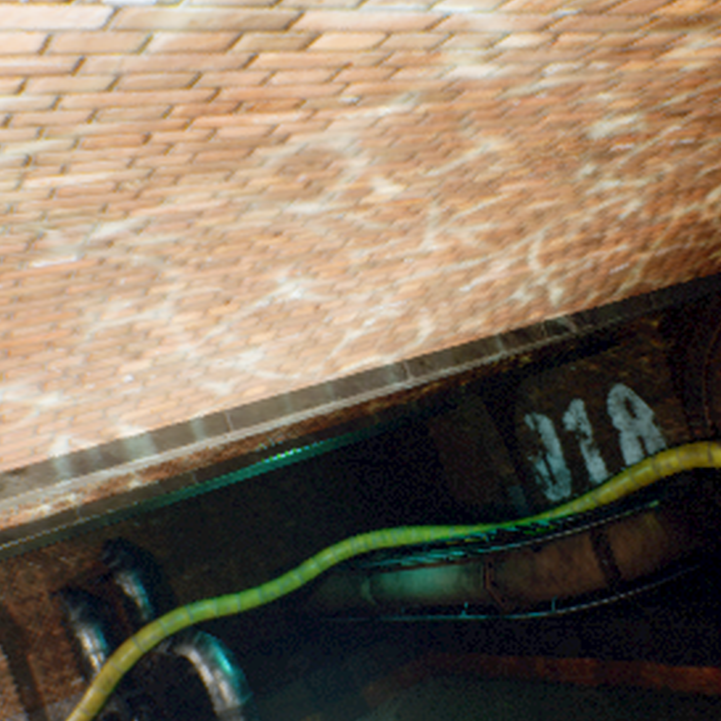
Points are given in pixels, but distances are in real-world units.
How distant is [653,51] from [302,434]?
859 cm

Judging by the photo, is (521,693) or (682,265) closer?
(682,265)

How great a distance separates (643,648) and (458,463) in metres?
7.97

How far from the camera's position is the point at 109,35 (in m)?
1.45

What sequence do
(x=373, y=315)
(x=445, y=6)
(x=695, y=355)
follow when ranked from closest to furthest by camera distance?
(x=445, y=6) < (x=373, y=315) < (x=695, y=355)

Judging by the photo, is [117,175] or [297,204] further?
[297,204]

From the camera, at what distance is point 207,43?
1.56 m

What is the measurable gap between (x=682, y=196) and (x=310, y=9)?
13.0 ft

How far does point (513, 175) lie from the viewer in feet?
11.1

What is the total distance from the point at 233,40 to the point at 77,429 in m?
3.12

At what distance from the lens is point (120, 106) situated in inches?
71.5

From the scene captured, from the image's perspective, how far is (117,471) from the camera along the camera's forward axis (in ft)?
16.0

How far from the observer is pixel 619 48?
217 centimetres

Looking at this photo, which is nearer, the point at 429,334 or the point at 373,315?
the point at 373,315

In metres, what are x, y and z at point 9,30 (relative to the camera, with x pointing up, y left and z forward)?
(0.47, 0.50, 1.36)

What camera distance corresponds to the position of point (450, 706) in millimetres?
18771

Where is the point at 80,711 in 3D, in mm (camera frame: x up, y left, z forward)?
(-6254, 4813, 15453)

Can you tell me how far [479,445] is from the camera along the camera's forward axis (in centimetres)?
1933

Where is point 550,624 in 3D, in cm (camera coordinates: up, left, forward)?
(-483, -352, 1478)

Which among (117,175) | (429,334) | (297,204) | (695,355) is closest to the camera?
(117,175)

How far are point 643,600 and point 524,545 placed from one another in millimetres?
3499

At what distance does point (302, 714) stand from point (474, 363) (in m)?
13.6

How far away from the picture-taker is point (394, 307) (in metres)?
4.67
